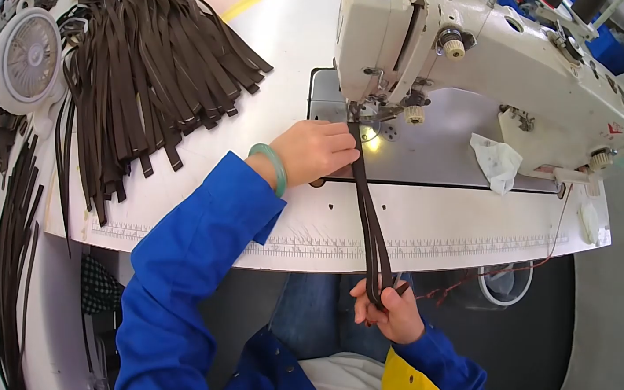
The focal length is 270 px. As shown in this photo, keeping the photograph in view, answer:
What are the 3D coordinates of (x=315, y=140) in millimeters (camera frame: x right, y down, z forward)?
(3, -56, 279)

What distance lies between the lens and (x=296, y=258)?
31.7cm

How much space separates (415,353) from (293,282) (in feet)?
0.943

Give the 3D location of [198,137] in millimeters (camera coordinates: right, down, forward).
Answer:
(-163, -80, 353)

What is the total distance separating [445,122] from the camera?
0.369 metres

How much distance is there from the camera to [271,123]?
36.0cm

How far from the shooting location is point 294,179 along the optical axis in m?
0.292

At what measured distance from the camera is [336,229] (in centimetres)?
32.7

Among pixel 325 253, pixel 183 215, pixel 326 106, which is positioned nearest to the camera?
pixel 183 215

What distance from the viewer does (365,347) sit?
44.5 centimetres

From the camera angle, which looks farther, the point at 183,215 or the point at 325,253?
the point at 325,253

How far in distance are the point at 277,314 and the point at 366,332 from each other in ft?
0.575

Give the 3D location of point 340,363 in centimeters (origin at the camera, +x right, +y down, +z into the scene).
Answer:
(3.9, 27.2, 37.2)

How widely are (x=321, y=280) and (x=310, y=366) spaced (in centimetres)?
18.2

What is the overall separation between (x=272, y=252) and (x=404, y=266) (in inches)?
6.50

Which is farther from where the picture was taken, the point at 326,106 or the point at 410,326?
the point at 326,106

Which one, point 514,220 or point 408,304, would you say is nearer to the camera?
point 408,304

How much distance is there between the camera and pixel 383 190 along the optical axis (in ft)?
1.118

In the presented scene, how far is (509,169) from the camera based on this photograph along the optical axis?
34.2 centimetres

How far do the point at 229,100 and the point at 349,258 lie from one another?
0.265 m

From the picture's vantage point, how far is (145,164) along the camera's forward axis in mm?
338

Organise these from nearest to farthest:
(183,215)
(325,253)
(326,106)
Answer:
(183,215), (325,253), (326,106)

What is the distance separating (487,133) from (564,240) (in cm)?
25.3
